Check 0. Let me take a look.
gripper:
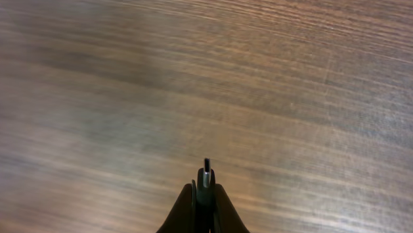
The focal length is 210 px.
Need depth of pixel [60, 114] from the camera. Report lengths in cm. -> approximately 15 cm
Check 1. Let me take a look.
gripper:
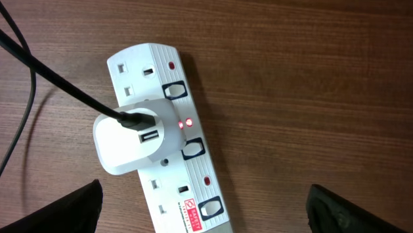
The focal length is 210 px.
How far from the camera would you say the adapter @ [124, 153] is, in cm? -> approximately 16 cm
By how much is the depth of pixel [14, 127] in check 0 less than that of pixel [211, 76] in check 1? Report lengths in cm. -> 5 cm
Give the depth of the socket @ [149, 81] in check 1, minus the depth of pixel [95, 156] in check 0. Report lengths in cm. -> 3 cm
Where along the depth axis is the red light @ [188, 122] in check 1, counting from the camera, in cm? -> approximately 19 cm
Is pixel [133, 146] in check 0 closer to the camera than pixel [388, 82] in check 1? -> yep
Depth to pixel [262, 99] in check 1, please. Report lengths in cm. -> approximately 21 cm
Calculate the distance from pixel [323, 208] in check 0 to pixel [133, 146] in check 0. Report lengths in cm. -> approximately 14 cm
